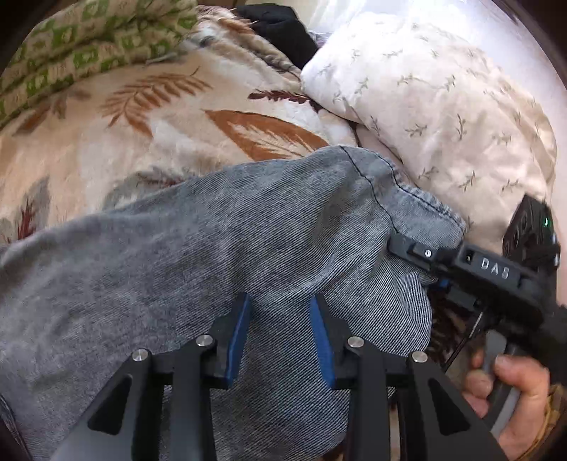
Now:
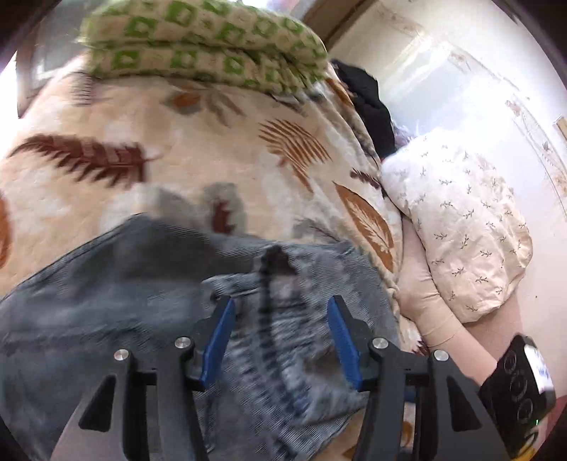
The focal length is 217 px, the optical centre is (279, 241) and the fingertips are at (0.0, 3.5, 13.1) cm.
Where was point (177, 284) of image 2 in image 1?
out of view
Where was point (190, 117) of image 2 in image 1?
[35, 131]
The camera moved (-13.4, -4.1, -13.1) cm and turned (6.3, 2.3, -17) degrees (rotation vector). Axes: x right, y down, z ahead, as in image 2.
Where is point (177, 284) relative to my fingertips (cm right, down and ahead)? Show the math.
Same point in image 1: out of view, so can't triangulate
Depth: about 13.7 cm
Right of the camera: about -7.1 cm
Down from the camera: about 3.0 cm
Offset = (right, down, depth) - fingertips = (-7.1, 3.0, 13.7) - (0.0, 3.5, 13.1) = (-7.1, -0.5, 0.6) cm
Between the fingers? no
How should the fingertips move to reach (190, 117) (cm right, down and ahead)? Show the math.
Same point in image 1: (35, 131)
Lens distortion: too large to triangulate
Depth: about 23.5 cm
Right of the camera: about -11.8 cm
Down from the camera: about -16.3 cm
Offset = (right, down, depth) - fingertips = (-11.8, -16.3, 23.5) - (0.0, 3.5, 13.1) = (-11.8, -19.8, 10.4) cm
Between the fingers? no
